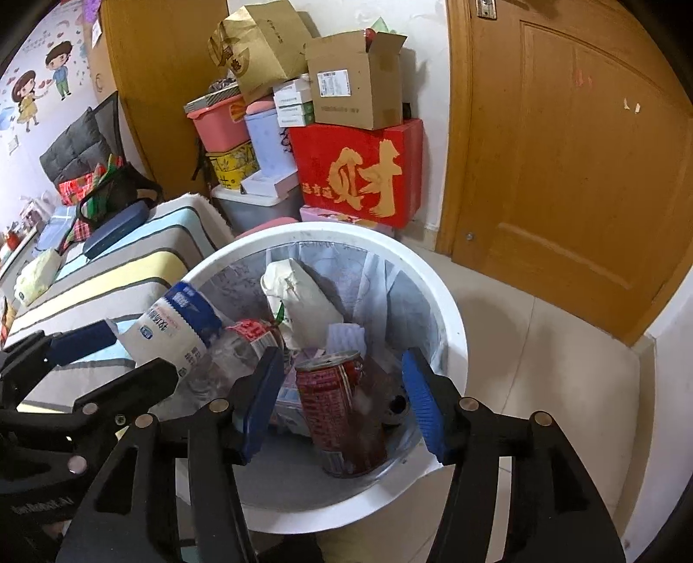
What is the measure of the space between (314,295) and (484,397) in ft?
1.88

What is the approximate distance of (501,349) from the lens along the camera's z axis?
636mm

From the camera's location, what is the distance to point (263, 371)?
3.75 inches

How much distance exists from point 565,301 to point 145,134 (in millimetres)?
1591

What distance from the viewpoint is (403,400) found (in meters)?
0.20

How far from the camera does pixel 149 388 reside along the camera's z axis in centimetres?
8.2

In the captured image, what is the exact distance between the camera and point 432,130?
63.2cm

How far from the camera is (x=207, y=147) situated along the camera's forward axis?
86.4 cm

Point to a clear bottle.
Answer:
[236, 351]

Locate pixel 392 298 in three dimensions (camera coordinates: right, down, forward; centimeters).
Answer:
(4.4, 0.9, 22.4)

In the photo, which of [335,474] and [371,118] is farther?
[371,118]

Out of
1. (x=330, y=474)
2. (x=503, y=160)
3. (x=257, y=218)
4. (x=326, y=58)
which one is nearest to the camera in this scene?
(x=330, y=474)

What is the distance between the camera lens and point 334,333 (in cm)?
21.0

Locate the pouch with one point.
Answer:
[173,329]

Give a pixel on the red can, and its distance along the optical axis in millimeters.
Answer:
(342, 412), 149 millimeters

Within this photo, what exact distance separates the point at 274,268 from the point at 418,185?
0.67 meters

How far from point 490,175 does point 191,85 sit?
1.12 meters

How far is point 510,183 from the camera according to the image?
1.852 feet

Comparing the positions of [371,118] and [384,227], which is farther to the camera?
[384,227]

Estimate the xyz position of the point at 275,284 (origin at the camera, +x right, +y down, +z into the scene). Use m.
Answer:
(-0.056, -0.002, 0.228)
